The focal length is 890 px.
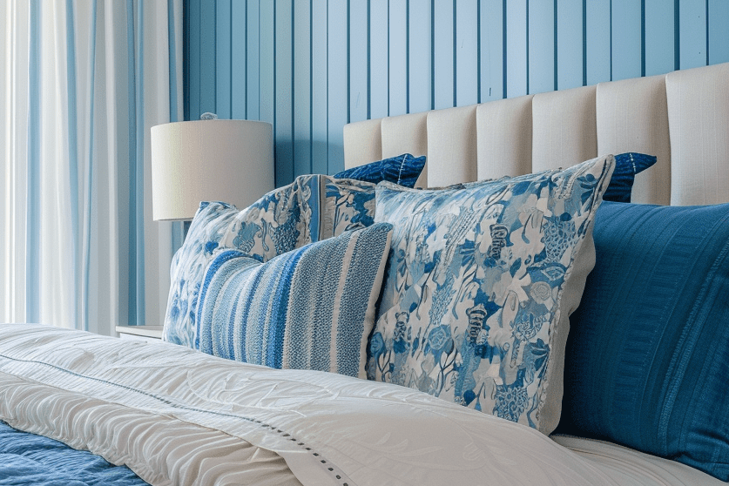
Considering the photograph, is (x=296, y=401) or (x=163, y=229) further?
(x=163, y=229)

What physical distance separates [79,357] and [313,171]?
5.08ft

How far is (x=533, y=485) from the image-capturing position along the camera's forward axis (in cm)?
86

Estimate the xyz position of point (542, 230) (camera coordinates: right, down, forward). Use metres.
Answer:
(0.25, -0.02, 1.28)

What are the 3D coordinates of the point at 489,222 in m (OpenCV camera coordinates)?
(0.19, -0.03, 1.34)

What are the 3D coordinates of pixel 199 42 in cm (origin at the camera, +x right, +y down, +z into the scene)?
(-68, -82, 361)

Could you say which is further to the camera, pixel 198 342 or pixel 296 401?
pixel 198 342

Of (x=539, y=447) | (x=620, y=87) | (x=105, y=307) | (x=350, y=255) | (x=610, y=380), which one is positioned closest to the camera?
(x=539, y=447)

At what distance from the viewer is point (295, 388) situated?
1087 millimetres

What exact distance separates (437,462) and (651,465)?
15.8 inches

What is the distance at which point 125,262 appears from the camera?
11.8 feet

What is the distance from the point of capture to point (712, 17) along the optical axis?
5.72 ft

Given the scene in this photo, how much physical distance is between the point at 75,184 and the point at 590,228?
2627mm

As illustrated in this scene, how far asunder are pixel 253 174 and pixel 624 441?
1.91 meters

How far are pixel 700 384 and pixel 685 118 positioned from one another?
660mm

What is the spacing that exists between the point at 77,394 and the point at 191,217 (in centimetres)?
177

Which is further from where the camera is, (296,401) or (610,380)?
(610,380)

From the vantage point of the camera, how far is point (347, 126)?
2589 mm

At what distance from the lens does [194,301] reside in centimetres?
181

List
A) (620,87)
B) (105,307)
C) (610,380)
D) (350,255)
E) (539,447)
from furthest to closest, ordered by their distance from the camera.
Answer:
(105,307)
(620,87)
(350,255)
(610,380)
(539,447)

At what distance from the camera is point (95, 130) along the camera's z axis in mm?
3494

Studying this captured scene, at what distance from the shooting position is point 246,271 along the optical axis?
1656 mm

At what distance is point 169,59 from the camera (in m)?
3.64
